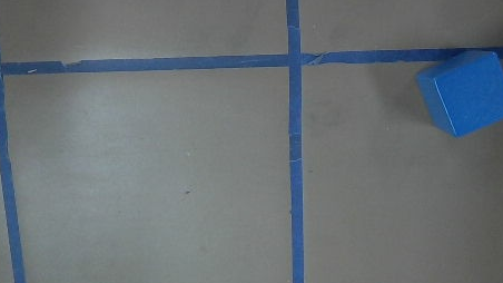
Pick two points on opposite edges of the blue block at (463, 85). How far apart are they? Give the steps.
Actual size ≈ 5.7 cm
Edges: (452, 58), (481, 127)
Apparent size = √((481 - 452)² + (127 - 58)²) = 75 px
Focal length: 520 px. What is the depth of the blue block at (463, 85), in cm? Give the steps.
Distance = focal length × actual size / apparent size = 520 × 5.7 / 75 = 39.5 cm
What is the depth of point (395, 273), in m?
0.456
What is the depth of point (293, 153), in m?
0.437
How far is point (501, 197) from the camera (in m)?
0.444
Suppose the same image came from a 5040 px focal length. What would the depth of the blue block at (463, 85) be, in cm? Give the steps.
Distance = focal length × actual size / apparent size = 5040 × 5.7 / 75 = 383.0 cm
